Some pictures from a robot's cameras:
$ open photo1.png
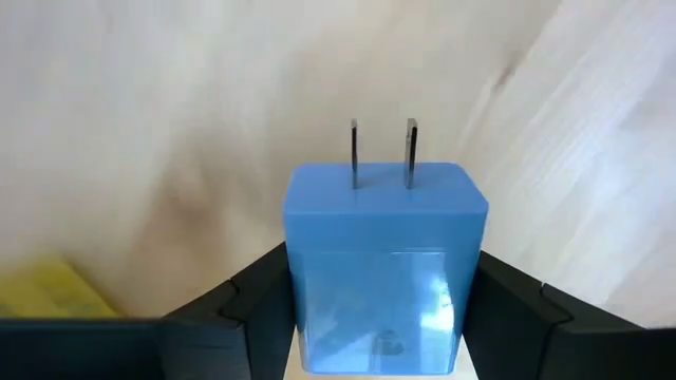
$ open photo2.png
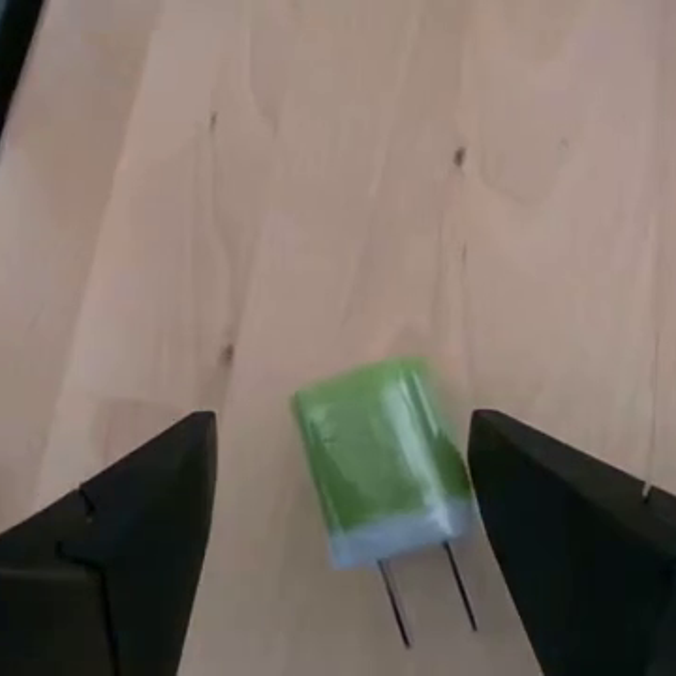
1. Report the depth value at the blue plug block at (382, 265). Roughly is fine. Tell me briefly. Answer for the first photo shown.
About 3 in.
